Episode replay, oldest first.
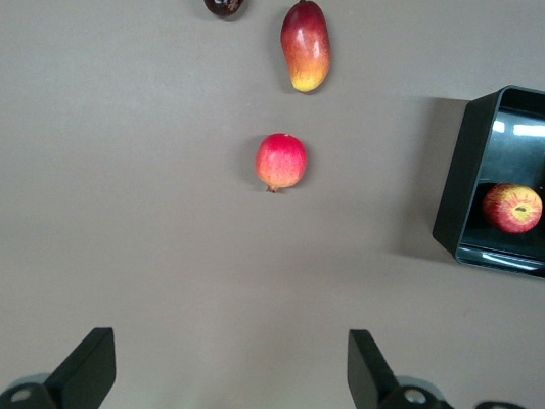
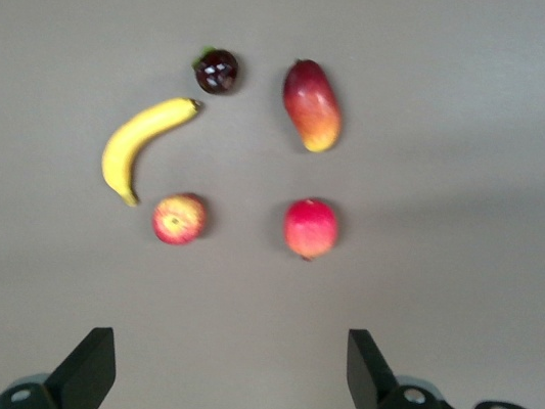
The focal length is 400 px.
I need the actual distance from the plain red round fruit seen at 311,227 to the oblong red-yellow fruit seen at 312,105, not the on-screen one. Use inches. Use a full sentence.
The 3D distance between the plain red round fruit seen at 311,227 and the oblong red-yellow fruit seen at 312,105 comes to 6.3 in.

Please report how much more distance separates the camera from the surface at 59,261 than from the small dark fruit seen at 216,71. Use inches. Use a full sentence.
The depth of the surface at 59,261 exceeds that of the small dark fruit seen at 216,71 by 4.8 in.

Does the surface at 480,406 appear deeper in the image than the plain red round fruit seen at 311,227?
no

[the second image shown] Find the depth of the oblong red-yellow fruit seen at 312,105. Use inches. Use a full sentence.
The depth at the oblong red-yellow fruit seen at 312,105 is 20.1 in.

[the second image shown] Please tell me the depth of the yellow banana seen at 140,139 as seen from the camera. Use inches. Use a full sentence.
The camera is separated from the yellow banana seen at 140,139 by 22.2 in.

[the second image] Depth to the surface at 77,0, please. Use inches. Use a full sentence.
The surface at 77,0 has a depth from the camera of 22.3 in.

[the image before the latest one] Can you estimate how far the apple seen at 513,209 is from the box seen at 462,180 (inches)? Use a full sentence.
The distance from the box seen at 462,180 to the apple seen at 513,209 is 3.2 in.

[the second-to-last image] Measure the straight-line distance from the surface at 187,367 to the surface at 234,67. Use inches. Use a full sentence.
Measured in 3D, the distance from the surface at 187,367 to the surface at 234,67 is 20.0 in.

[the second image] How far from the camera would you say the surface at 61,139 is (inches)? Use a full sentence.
Judging by eye, the surface at 61,139 is 23.9 in from the camera.

